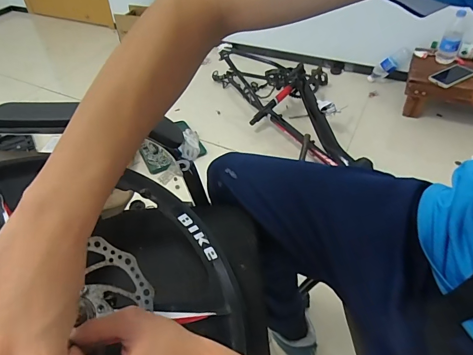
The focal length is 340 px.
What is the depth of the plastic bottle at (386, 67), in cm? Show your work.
Opposite edges: (367, 79), (410, 51)
Actual span ≈ 24.3 cm
Apparent span = √((410 - 367)² + (79 - 51)²) = 51 px
Distance = focal length × actual span / apparent span = 340 × 24.3 / 51 = 162.0 cm
